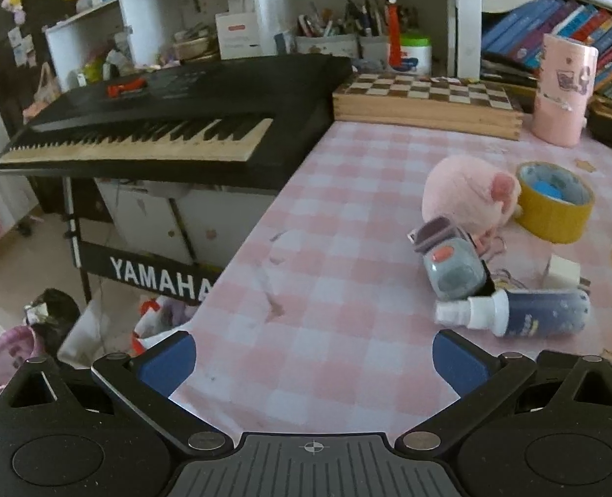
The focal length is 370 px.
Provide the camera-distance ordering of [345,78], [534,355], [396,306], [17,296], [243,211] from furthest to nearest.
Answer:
[17,296] > [243,211] > [345,78] > [396,306] > [534,355]

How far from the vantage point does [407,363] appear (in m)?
0.229

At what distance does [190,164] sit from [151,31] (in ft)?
2.146

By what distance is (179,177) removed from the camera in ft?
1.673

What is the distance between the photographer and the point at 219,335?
26.5cm

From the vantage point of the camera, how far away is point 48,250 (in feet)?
5.398

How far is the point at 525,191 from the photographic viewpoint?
29.8cm

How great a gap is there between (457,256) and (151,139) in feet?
1.705

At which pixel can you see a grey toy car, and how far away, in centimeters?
(451, 267), 23.7 centimeters

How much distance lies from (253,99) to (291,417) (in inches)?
19.85

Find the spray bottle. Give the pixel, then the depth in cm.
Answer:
(517,310), 21.1 cm

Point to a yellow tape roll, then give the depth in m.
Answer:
[555,200], 0.276 m

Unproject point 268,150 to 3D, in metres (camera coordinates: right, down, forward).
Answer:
(-0.049, -0.126, 0.463)

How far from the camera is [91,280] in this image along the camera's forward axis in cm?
114.9

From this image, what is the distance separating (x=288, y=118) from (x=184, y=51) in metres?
0.554

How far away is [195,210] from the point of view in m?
1.113

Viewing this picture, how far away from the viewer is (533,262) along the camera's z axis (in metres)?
0.280

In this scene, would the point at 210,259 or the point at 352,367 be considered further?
the point at 210,259

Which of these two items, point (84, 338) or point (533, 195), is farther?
point (84, 338)

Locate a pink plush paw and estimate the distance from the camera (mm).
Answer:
[469, 196], 264 mm

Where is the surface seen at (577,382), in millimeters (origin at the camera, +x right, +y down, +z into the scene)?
(65, 32, 66)

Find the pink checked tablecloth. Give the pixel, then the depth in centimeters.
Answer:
(343, 220), 35.3 centimeters
